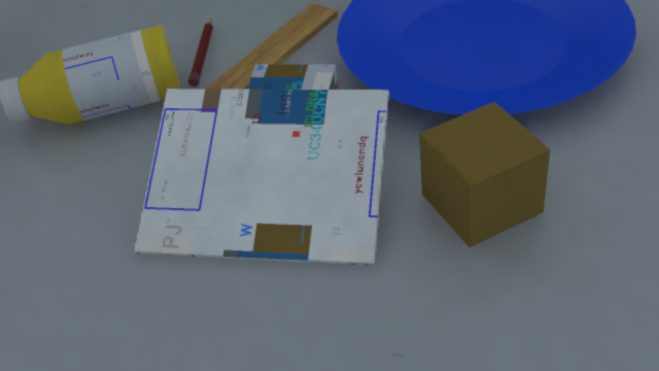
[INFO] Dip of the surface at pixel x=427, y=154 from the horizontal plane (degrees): 90 deg
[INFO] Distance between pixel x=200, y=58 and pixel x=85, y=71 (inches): 3.7 inches
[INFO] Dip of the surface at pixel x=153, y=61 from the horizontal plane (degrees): 53 deg
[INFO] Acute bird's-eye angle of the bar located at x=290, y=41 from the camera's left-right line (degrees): 54 deg
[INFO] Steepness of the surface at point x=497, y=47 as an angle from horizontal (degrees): 0 deg
